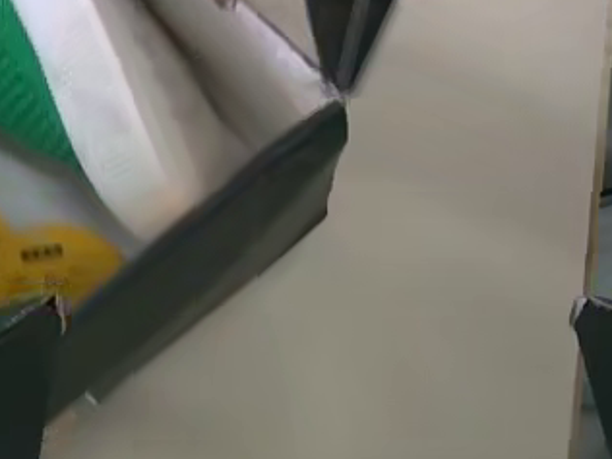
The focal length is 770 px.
Input: Can you tell how far the surface at (x=113, y=103) is from the camera?
(1) 8.2 centimetres
(2) 17.0 centimetres
(3) 4.0 centimetres
(4) 1.9 centimetres
Output: (2)
Input: Can you tell how far the surface at (x=59, y=308) is from the camera?
(1) 39.3 centimetres
(2) 19.8 centimetres
(3) 10.0 centimetres
Output: (3)
Input: Can you tell how far the white sole located at (x=68, y=37) is from the camera?
(1) 17.0 centimetres
(2) 36.7 centimetres
Output: (1)
Input: Can you tell how far the surface at (x=343, y=45) is from the camera?
(1) 12.2 centimetres
(2) 26.0 centimetres
(3) 55.6 centimetres
(4) 118.8 centimetres
Output: (1)
Input: Can you tell how far the surface at (x=566, y=454) is from the camera?
(1) 8.0 centimetres
(2) 12.5 centimetres
(3) 30.9 centimetres
(4) 19.7 centimetres
Output: (4)
Input: Can you tell how far the surface at (x=543, y=217) is from the camera?
(1) 12.7 centimetres
(2) 62.9 centimetres
(3) 21.7 centimetres
(4) 36.9 centimetres
Output: (3)
Input: Estimate the distance between the camera and the surface at (x=35, y=320).
(1) 5.7 centimetres
(2) 8.9 centimetres
(3) 14.0 centimetres
Output: (2)
Input: How much distance lies between the white sole located at (x=68, y=37) and the surface at (x=343, y=45), point to point?
(1) 4.4 centimetres
(2) 7.8 centimetres
(3) 2.5 centimetres
Output: (2)
